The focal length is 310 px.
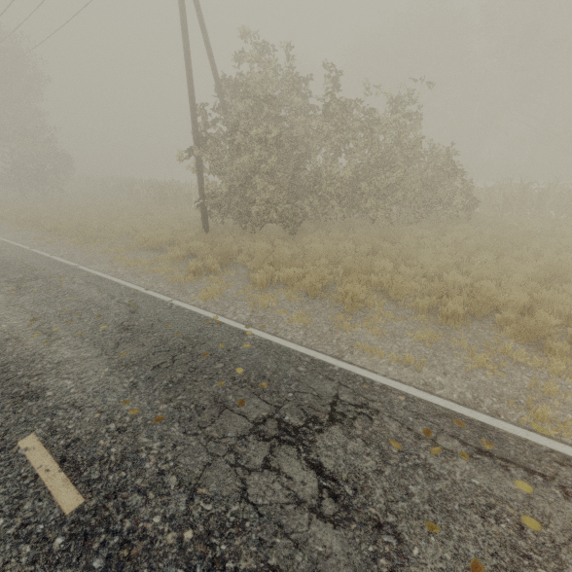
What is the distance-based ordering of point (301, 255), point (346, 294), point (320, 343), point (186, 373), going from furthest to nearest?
point (301, 255) → point (346, 294) → point (320, 343) → point (186, 373)

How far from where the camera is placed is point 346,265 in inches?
349

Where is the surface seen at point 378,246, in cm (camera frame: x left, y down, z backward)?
(-317, -136, -1059)

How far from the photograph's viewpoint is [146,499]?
3260mm

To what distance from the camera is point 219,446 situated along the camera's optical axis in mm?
3808

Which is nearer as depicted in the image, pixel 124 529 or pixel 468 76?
pixel 124 529

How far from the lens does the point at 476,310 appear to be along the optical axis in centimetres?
665

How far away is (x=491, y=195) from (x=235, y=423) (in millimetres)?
17575

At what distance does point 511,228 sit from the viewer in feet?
37.8

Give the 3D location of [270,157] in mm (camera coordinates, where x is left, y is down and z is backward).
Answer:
(541, -4676, -11173)

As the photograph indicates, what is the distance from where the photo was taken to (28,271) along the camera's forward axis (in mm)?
10273

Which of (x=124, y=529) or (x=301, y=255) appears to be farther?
(x=301, y=255)

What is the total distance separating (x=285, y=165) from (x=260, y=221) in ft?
7.61

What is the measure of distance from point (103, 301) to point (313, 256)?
5995 mm

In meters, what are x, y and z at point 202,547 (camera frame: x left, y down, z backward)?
(0.75, 2.35, -2.85)

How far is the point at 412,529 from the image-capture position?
2.91 m

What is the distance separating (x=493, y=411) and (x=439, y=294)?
12.7 feet

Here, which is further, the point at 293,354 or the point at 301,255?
the point at 301,255

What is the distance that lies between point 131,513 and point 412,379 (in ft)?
13.4

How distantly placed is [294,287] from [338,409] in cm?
443

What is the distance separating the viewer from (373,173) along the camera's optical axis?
12.6 metres

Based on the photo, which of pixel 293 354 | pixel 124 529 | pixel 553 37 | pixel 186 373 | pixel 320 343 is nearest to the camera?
pixel 124 529
